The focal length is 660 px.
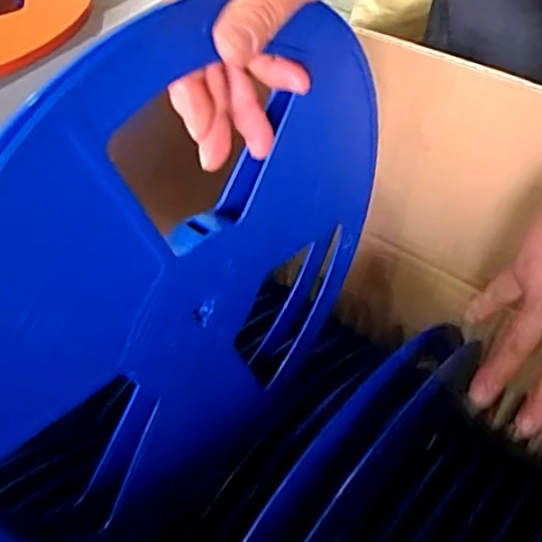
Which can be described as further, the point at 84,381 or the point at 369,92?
the point at 369,92

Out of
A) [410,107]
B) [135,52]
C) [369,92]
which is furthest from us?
[410,107]

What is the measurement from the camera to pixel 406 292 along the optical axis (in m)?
0.596

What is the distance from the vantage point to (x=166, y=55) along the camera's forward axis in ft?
0.803

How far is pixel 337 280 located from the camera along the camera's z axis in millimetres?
476

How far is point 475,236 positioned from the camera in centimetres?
51.7

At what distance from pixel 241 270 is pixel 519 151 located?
8.72 inches

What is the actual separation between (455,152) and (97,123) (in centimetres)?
32.6

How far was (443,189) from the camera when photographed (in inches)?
20.10

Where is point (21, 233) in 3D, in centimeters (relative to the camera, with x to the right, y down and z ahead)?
(-8.7, -1.3, 22.3)

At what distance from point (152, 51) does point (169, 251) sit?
95mm

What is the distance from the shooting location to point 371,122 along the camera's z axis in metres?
0.404

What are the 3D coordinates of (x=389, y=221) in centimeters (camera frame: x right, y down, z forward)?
(9.8, -4.2, 55.8)

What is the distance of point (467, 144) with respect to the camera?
1.571 feet

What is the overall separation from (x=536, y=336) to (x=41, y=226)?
33.0 centimetres

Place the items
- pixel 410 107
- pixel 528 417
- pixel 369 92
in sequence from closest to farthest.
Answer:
pixel 369 92 → pixel 528 417 → pixel 410 107

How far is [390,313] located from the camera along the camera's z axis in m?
0.625

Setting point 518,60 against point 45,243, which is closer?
point 45,243

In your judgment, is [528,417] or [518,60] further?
[518,60]

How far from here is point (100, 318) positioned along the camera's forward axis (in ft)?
0.931

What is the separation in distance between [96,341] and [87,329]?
11 mm

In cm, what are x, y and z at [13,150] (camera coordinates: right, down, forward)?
(-8.3, -3.9, 20.4)

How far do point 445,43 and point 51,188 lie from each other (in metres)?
0.410
